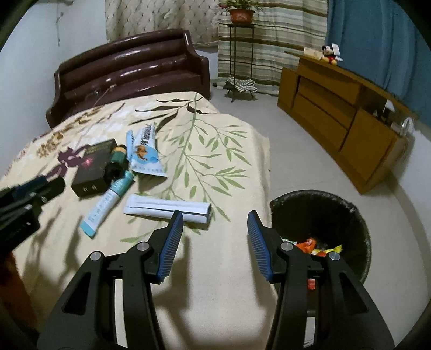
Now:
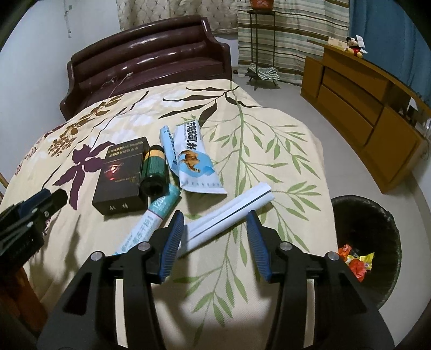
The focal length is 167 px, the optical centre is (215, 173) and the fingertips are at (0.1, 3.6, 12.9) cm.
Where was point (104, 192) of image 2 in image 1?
[80, 177]
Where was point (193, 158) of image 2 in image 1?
[143, 151]
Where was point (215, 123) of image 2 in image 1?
[170, 127]
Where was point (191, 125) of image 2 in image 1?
[147, 128]
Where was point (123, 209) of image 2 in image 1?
[93, 190]
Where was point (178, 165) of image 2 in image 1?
[132, 156]
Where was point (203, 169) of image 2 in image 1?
[150, 158]
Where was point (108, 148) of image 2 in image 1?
[86, 148]
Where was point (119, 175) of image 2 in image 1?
[91, 165]
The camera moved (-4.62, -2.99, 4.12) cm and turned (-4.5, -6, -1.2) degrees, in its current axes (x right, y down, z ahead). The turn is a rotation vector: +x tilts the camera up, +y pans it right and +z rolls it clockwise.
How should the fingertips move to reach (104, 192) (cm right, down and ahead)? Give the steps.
Match in image 1: (80, 177)
Lens distortion: too large to triangulate
Depth by eye ≈ 13.5 cm
Right of the camera ≈ -10.8 cm
Down from the camera ≈ 1.8 cm
Offset = (right, down, depth) - fingertips = (-10.8, 1.8, 13.5) - (0.1, 3.6, 12.9) = (-10.9, -1.8, 0.6) cm
Between the fingers? no
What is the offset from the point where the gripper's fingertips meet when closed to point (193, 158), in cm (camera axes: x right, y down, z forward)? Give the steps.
Match in image 1: (143, 151)
Lens distortion: too large to triangulate
Depth by eye ≈ 14.8 cm
Right of the camera = (x - centre x) · depth / focal length = (193 - 215) · 14.8 / 167 = -1.9 cm
Down from the camera = (y - centre y) · depth / focal length = (158 - 173) · 14.8 / 167 = -1.3 cm
Offset = (right, down, depth) - fingertips = (-1.9, -1.3, 14.8) - (0.1, 3.6, 12.9) = (-2.0, -4.9, 1.9) cm
Between the fingers? no
